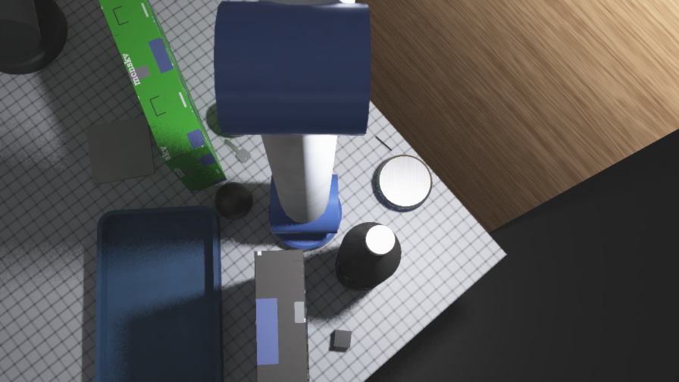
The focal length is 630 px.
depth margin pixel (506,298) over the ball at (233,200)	93.5 cm.
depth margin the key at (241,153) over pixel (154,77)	17.7 cm.
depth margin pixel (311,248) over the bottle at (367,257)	22.5 cm.
